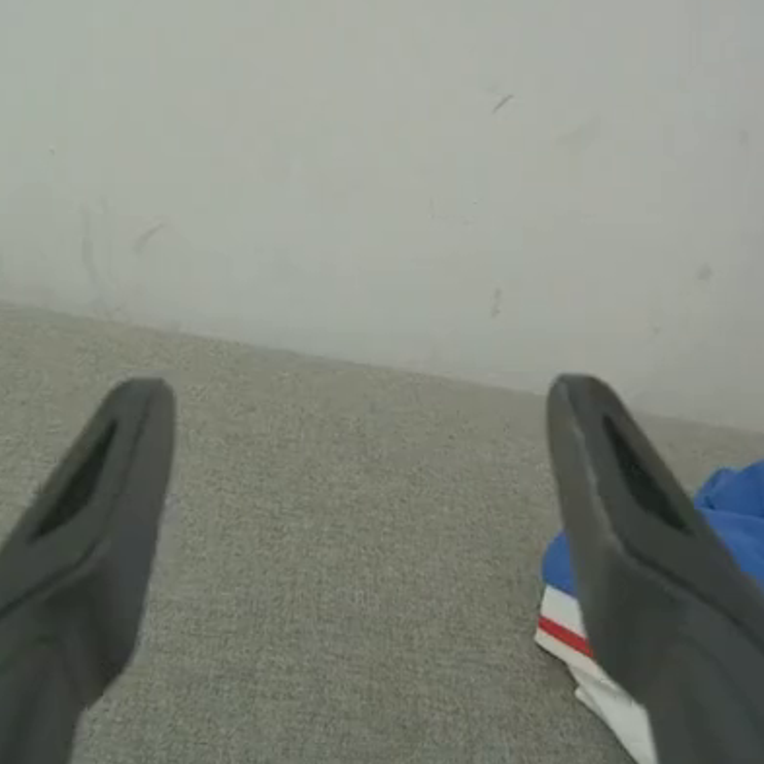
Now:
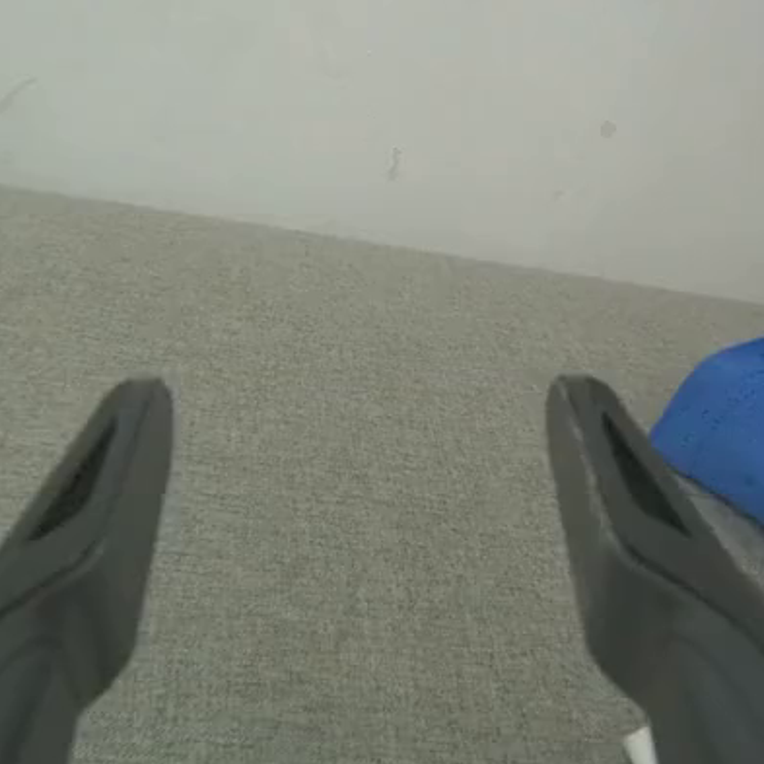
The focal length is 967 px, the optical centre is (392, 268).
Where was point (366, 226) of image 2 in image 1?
[466, 361]
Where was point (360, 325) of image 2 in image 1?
[470, 480]
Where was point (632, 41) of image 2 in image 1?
[727, 194]
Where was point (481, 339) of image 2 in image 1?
hidden
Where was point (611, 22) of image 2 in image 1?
[706, 176]
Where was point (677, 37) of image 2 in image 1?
out of view
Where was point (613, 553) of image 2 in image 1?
on the gripper
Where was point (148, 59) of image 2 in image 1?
[270, 205]
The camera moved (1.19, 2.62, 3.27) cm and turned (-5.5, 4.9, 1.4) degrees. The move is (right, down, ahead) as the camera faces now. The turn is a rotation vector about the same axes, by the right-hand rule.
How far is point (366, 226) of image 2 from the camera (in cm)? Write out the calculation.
Match in image 1: (466, 361)
Lens distortion: small
Corrected for the turn = (466, 361) rotated by (5.5, -4.9, -1.4) degrees = (384, 267)
Shift in y = 267 − 226 = 41 px
Pixels from centre = 267 − 268 = -1 px
Depth = (focal length × move down − pixels from centre × move ahead) ÷ shift = (967 × 2.62 − (-1) × 3.27) ÷ 41 = (2533.54 − (-3.27)) ÷ 41 = 2536.81 ÷ 41 = 61.9 cm
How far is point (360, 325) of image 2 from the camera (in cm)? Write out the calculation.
Match in image 1: (470, 480)
Lens distortion: small
Corrected for the turn = (470, 480) rotated by (5.5, -4.9, -1.4) degrees = (390, 383)
Shift in y = 383 − 325 = 58 px
Pixels from centre = 383 − 268 = 115 px
Depth = (focal length × move down − pixels from centre × move ahead) ÷ shift = (967 × 2.62 − 115 × 3.27) ÷ 58 = (2533.54 − 376.05) ÷ 58 = 2157.49 ÷ 58 = 37.2 cm
